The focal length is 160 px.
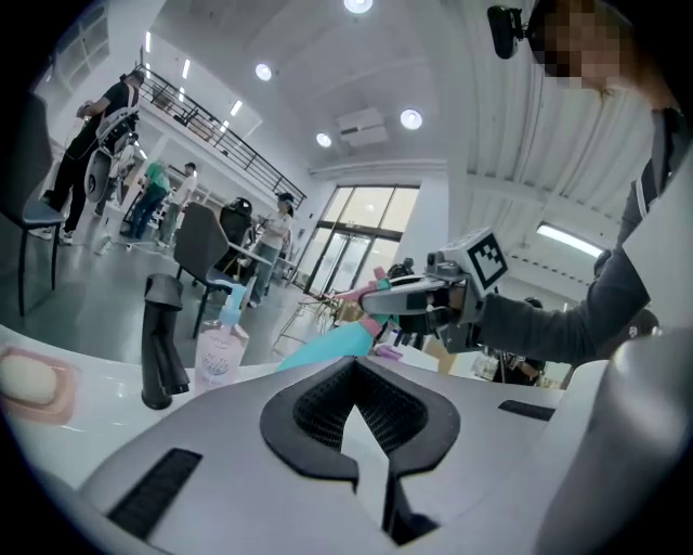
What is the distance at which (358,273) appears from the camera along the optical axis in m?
4.42

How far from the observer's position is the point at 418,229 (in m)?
3.72

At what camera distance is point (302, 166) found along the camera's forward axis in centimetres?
544.4

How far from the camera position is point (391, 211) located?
4.51 m

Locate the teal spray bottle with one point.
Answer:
(323, 347)

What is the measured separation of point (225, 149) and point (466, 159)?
230.77 inches

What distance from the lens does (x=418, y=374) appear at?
7.9cm

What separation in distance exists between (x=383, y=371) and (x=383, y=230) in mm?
4611

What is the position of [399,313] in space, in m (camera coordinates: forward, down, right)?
(0.181, 0.044, 0.056)

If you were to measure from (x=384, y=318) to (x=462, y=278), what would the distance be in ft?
0.34

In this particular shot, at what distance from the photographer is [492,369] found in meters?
2.27

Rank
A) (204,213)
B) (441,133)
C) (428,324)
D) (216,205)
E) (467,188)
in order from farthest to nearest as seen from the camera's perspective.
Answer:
(216,205) > (441,133) > (467,188) > (204,213) > (428,324)

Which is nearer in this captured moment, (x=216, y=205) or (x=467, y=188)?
(x=467, y=188)

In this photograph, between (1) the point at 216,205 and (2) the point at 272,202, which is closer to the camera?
(1) the point at 216,205

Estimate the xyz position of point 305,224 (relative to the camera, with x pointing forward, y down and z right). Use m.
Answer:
(5.645, -1.807, -1.578)

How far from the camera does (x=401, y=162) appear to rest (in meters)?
3.95

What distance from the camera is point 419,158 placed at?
146.18 inches

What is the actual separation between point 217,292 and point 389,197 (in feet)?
16.04
